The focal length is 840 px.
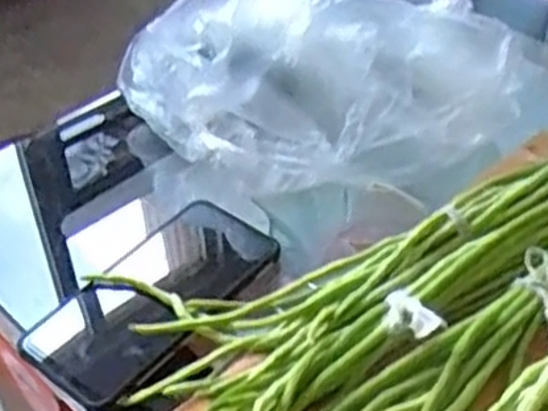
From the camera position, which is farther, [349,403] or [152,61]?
[152,61]

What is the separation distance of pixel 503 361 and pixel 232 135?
0.272m

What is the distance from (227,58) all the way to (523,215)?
0.749 feet

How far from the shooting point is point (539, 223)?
0.533m

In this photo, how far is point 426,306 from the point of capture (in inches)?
18.95

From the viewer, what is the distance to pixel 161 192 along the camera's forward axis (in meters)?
0.682

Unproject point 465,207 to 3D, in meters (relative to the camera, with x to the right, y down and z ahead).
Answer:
(0.125, 0.001, 0.544)

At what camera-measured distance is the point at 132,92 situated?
0.673 metres

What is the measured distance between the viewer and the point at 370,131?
0.599 metres

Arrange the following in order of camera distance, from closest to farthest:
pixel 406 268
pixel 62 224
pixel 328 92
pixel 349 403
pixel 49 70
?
pixel 349 403 → pixel 406 268 → pixel 328 92 → pixel 62 224 → pixel 49 70

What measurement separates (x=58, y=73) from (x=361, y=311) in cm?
128.4

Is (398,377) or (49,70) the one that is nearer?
(398,377)

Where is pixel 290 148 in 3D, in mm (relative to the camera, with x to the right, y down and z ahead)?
(12, -42, 618)

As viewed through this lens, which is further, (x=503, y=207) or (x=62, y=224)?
(x=62, y=224)

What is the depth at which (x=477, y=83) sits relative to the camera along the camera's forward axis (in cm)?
59.0

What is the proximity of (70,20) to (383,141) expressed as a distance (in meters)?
1.217

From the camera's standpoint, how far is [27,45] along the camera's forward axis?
1611 millimetres

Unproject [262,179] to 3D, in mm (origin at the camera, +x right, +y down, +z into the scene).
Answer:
(-8, -19, 607)

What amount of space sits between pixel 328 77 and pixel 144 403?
0.264m

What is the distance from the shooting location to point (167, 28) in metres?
0.618

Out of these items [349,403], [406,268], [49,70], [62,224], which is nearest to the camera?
[349,403]

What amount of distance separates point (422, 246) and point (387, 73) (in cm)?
13.7

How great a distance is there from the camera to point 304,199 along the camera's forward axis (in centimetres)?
81.0
